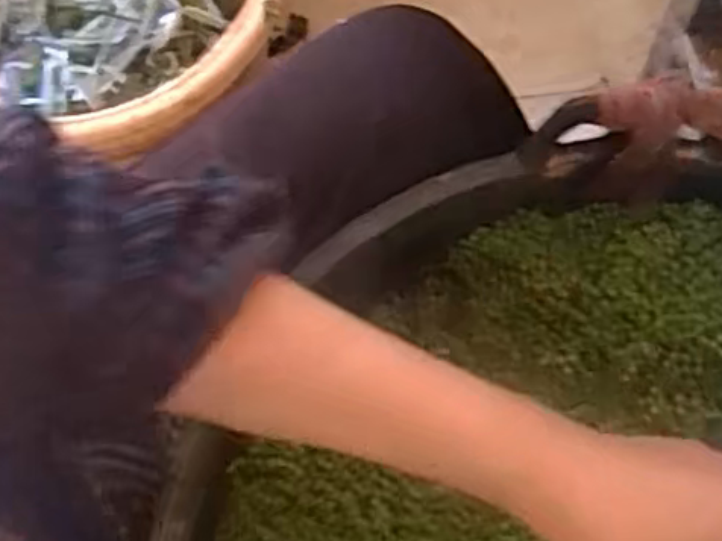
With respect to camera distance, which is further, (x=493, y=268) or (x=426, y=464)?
(x=493, y=268)

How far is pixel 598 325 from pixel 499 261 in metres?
0.066

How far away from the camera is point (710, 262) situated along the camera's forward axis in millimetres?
541

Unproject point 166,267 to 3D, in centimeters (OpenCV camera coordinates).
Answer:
(-6.6, -0.1, 33.2)

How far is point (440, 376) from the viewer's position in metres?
0.367

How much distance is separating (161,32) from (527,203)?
59.3 centimetres

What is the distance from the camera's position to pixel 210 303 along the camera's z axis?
33.5 cm

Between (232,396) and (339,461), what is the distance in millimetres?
171

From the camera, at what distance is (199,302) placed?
33.4 cm

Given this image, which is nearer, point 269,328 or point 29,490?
point 269,328

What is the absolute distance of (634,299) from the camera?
1.755 ft

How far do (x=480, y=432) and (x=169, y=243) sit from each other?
13.2cm

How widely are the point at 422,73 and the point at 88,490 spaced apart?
254mm

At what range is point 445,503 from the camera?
0.525m

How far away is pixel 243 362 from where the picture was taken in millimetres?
353

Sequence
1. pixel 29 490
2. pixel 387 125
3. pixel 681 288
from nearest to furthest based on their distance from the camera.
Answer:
pixel 29 490 → pixel 387 125 → pixel 681 288

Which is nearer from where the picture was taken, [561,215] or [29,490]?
[29,490]

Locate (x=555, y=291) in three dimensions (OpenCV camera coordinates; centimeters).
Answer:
(11.1, 1.2, 53.5)

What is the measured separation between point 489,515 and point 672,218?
7.97 inches

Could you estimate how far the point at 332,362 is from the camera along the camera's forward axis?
35.7 centimetres

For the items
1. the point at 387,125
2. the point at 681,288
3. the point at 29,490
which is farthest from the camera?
the point at 681,288

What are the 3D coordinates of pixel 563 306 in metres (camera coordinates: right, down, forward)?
(0.114, 0.020, 0.532)

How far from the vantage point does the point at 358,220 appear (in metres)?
0.460
